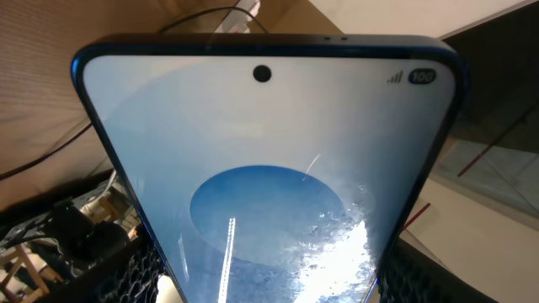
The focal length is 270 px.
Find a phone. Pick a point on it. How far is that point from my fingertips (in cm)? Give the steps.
Where the fingertips would meet: at (268, 248), depth ≈ 9.5 cm
Phone: at (272, 133), depth ≈ 6.0 cm
Ahead = object depth − fingertip depth = 6.0 − 9.5 = -3.5 cm
Right of the fingertips ≈ 0.1 cm
Down from the fingertips ≈ -3.8 cm
Distance = √(ahead² + right² + down²) = √((-3.5)² + 0.1² + (-3.8)²) = 5.2 cm
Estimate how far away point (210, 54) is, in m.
0.05
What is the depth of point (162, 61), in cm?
5.2
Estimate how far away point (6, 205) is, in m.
0.39
